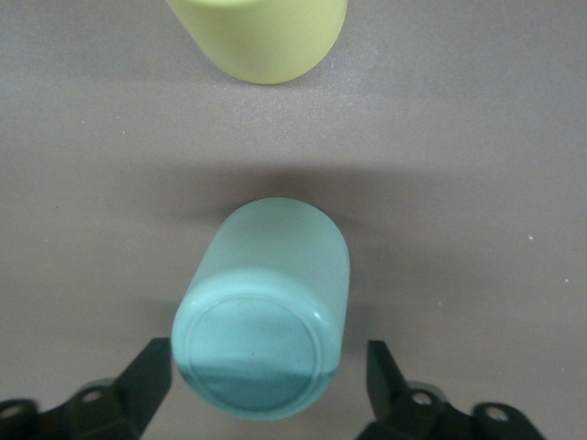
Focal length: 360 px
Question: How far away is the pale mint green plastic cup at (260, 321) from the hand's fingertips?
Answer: about 62 mm

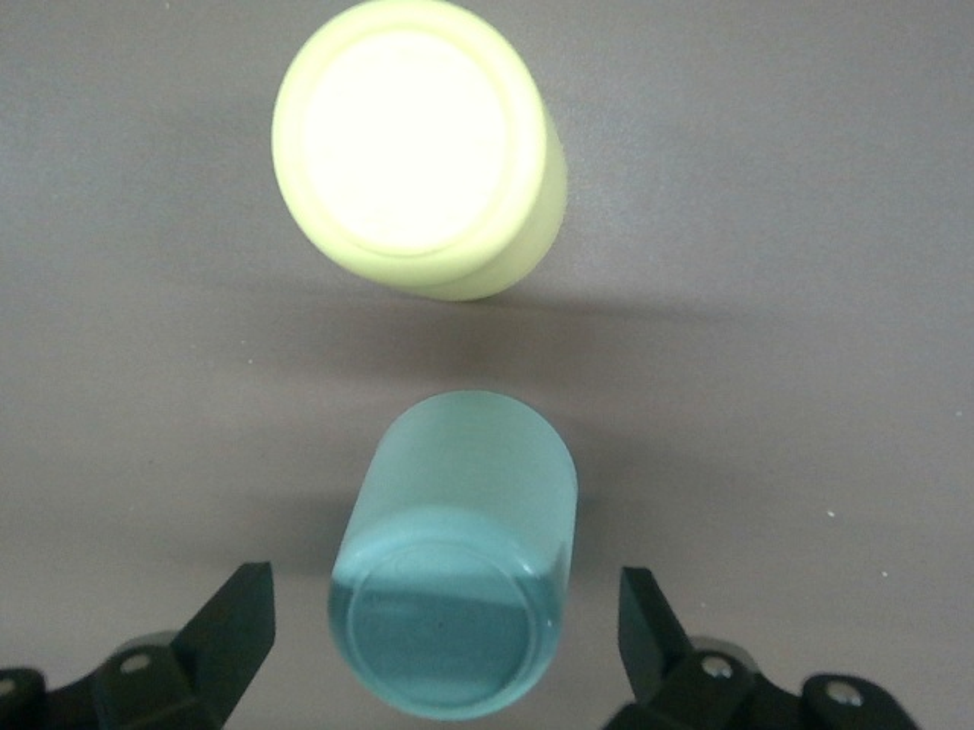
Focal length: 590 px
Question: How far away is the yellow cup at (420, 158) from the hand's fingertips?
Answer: about 112 mm

